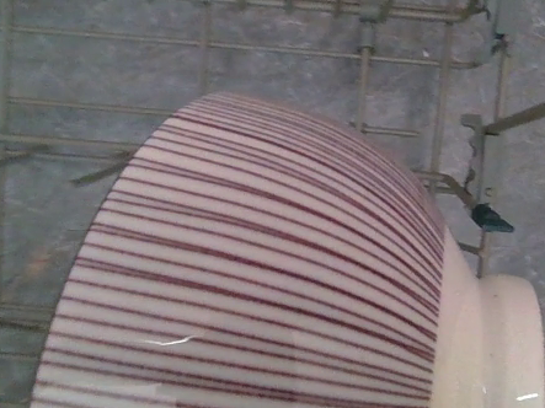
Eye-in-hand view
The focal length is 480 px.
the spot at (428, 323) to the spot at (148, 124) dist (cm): 27
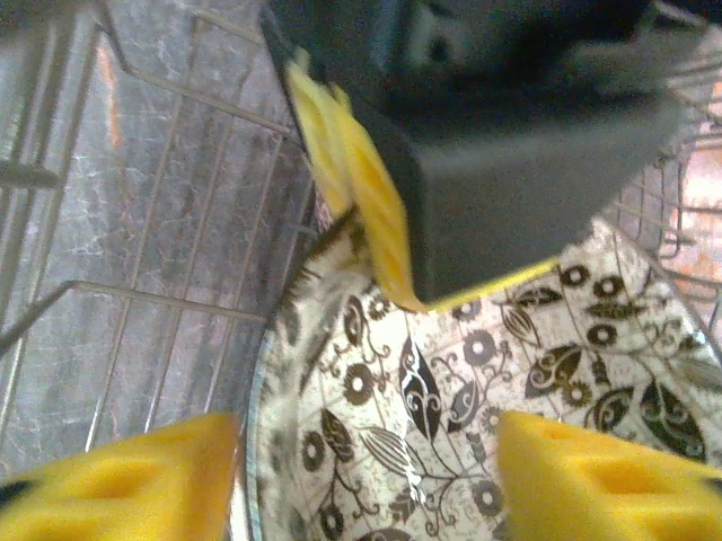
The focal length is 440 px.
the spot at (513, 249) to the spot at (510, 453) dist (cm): 4
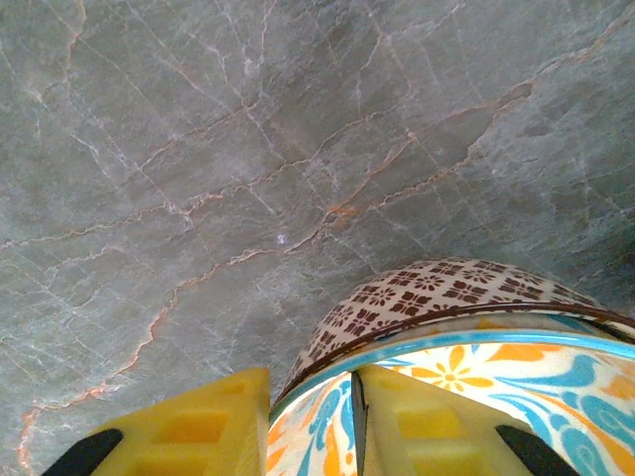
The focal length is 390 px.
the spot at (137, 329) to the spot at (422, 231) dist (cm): 13
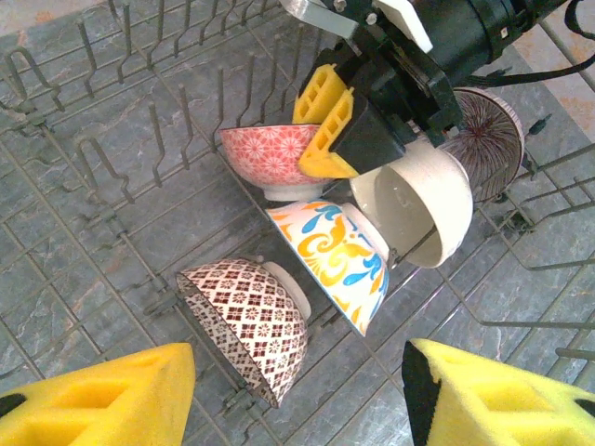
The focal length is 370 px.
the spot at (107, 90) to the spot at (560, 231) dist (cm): 55
